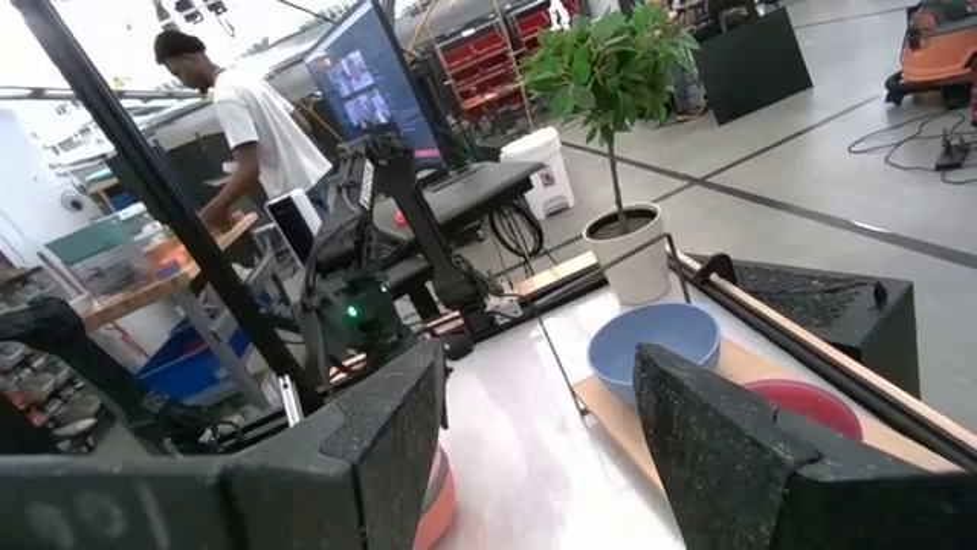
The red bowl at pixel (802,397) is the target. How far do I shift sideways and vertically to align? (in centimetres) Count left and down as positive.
[-26.6, 20.2]
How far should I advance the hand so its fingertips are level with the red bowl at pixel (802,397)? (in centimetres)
28.0
